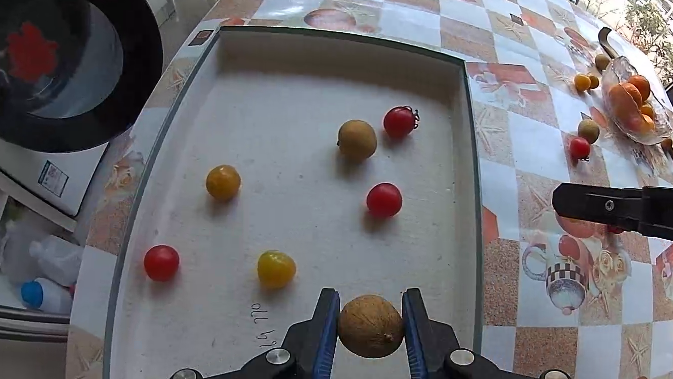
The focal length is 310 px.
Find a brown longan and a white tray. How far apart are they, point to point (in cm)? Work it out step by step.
Brown longan: pixel (371, 325), depth ≈ 10.0 cm
White tray: pixel (286, 43), depth ≈ 22.2 cm
Difference in the image plane ≈ 19.4 cm
Depth difference = 22.2 − 10.0 = 12.2 cm
Distance = √(difference in the image plane² + depth difference²) = √(19.4² + 12.2²) = 22.9 cm
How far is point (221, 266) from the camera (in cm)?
17.6
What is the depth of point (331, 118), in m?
0.224
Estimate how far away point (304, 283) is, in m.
0.181
